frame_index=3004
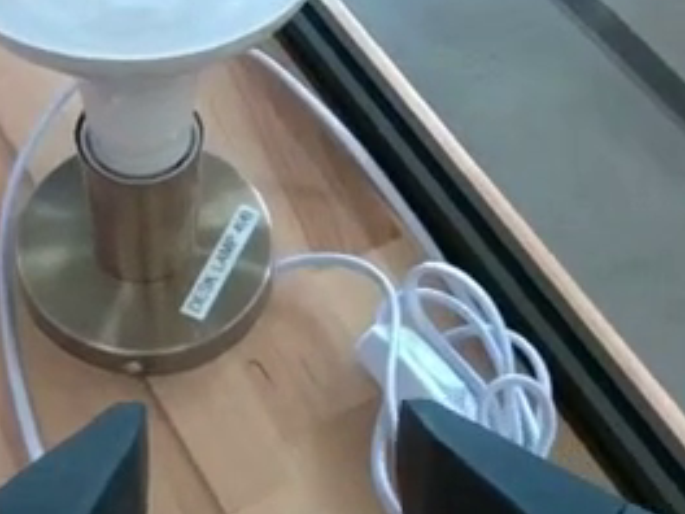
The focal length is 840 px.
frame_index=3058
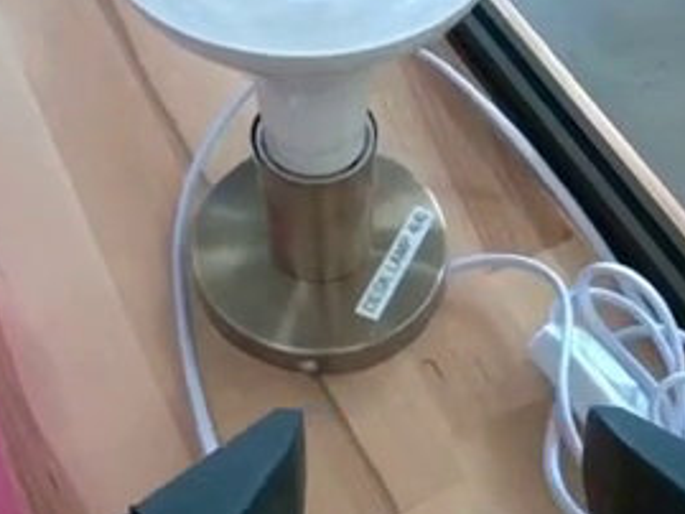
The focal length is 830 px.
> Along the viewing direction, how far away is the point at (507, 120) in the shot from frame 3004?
160.5 centimetres.
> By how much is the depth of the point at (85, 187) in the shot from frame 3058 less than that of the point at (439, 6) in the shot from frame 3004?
138.9 centimetres.
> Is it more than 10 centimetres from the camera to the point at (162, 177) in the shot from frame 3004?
Yep.
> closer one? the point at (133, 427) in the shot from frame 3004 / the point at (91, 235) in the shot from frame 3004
The point at (133, 427) in the shot from frame 3004.
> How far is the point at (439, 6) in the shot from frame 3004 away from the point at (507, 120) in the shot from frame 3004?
30.2 centimetres.
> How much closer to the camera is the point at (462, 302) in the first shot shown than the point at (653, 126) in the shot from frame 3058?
119.6 centimetres.
